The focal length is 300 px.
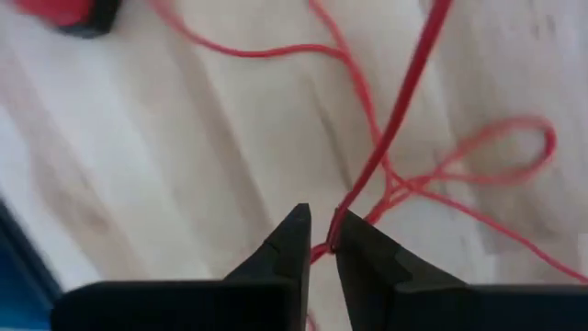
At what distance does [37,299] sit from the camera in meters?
0.17

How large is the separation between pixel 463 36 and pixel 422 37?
15 mm

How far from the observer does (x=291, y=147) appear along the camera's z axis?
0.13 metres

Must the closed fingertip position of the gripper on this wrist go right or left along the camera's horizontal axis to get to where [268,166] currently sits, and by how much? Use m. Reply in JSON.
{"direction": "left", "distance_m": 0.023}

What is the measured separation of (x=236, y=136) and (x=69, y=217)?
0.11 meters

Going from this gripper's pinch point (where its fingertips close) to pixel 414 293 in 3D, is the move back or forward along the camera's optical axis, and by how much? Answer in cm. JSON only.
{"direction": "back", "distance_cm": 5.8}

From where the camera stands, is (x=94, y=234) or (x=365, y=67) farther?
(x=94, y=234)

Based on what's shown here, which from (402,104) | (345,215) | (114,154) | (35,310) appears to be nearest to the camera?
(345,215)

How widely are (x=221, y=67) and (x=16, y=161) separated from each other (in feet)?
0.42

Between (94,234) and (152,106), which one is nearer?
(152,106)

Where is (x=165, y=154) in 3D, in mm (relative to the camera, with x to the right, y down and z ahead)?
(-62, -6, 143)

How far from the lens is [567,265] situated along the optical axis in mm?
128

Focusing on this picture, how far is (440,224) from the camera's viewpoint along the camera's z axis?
13.2 centimetres

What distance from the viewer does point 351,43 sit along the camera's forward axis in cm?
11.6

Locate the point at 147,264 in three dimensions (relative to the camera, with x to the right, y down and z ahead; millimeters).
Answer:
(-82, 54, 164)

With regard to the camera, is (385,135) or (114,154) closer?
(385,135)

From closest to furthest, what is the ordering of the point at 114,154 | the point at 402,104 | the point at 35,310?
the point at 402,104 → the point at 114,154 → the point at 35,310

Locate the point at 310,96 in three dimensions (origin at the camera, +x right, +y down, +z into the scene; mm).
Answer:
(7, -30, 124)

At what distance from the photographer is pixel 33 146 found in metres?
0.15

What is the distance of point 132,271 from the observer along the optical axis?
0.17m

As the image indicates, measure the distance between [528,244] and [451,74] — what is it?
8.2 centimetres

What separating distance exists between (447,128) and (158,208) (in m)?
0.14

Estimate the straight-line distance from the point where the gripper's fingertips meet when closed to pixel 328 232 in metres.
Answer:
0.03

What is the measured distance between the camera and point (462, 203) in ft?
0.42

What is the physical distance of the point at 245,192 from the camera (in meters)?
0.14

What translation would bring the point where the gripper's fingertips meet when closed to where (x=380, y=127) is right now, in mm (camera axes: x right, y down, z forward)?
(25, -35, 14)

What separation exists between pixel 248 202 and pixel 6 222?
139 mm
